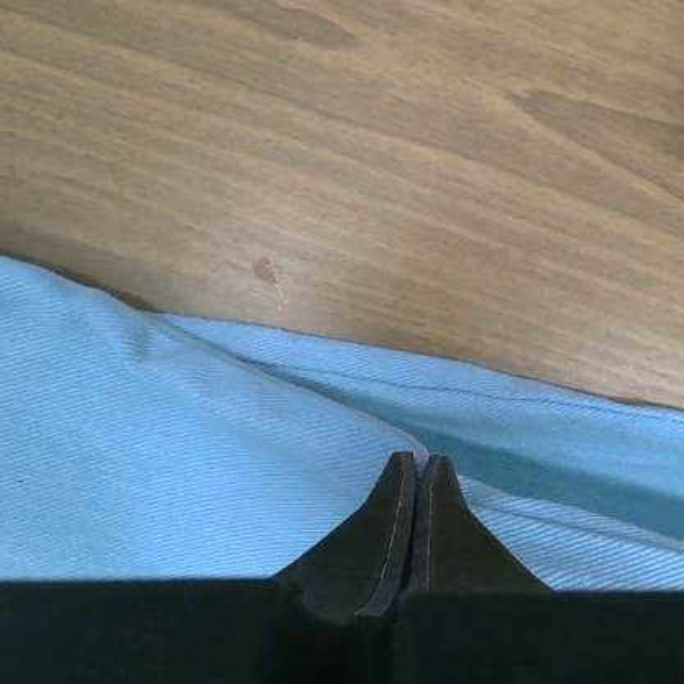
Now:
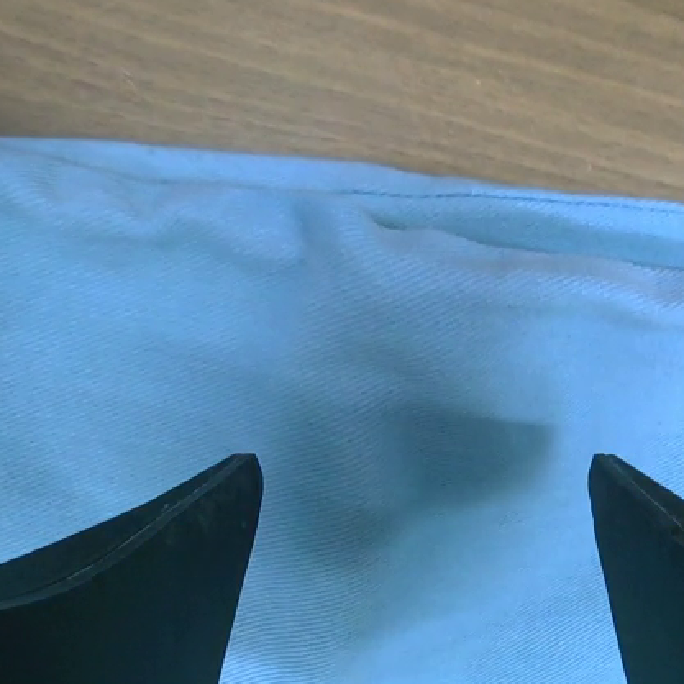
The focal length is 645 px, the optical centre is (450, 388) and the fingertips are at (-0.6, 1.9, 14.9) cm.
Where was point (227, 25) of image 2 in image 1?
[352, 229]
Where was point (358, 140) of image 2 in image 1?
[444, 327]
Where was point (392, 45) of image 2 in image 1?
[481, 255]
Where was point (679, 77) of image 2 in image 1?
out of view
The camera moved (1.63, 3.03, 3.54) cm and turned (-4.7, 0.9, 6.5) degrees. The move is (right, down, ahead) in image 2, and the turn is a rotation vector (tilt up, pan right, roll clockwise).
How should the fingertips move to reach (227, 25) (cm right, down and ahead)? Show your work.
Match in image 1: (352, 229)
Lens distortion: small
Corrected for the turn = (352, 229) rotated by (4.7, -0.9, -6.5) degrees = (318, 184)
Disparity in y = 184 - 25 = 159 px
Pixels from centre = 184 - 388 = -204 px
Depth = (focal length × move down - pixels from centre × move ahead) / disparity = (645 × 3.03 - (-204) × 3.54) / 159 = (1954.35 - (-722.16)) / 159 = 2676.51 / 159 = 16.8 cm
Right of the camera ≈ -5.9 cm
Down from the camera ≈ -9.6 cm
Offset = (right, down, depth) - fingertips = (-5.9, -9.6, 16.8) - (-0.6, 1.9, 14.9) = (-5.3, -11.5, 1.9) cm
Between the fingers? no
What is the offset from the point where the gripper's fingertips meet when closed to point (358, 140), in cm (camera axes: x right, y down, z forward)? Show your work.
Match in image 1: (444, 327)
Lens distortion: small
Corrected for the turn = (444, 327) rotated by (4.7, -0.9, -6.5) degrees = (424, 275)
Disparity in y = 275 - 140 = 135 px
Pixels from centre = 275 - 388 = -113 px
Depth = (focal length × move down - pixels from centre × move ahead) / disparity = (645 × 3.03 - (-113) × 3.54) / 135 = (1954.35 - (-400.02)) / 135 = 2354.37 / 135 = 17.4 cm
Right of the camera = (x - centre x) × depth / focal length = (358 - 450) × 17.4 / 645 = -2.5 cm
Down from the camera = (y - centre y) × depth / focal length = (140 - 388) × 17.4 / 645 = -6.7 cm
Offset = (right, down, depth) - fingertips = (-2.5, -6.7, 17.4) - (-0.6, 1.9, 14.9) = (-1.9, -8.6, 2.5) cm
Between the fingers? no
